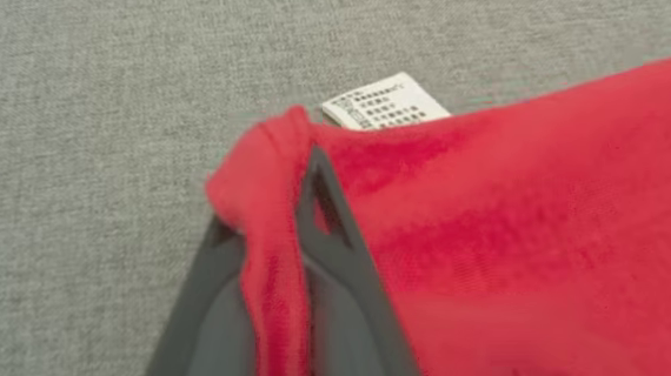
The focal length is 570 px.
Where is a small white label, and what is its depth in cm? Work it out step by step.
Location: (387, 103)
Edge pixels: (323, 116), (429, 93)
Apparent span = sqrt((429 - 323)^2 + (116 - 93)^2) = 108 px
True span ≈ 2.9 cm
Depth = focal length * true span / apparent span = 570 * 2.9 / 108 = 15.3 cm
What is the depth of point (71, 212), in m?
0.131
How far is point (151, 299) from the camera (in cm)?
11.8
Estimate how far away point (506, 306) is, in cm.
11.0
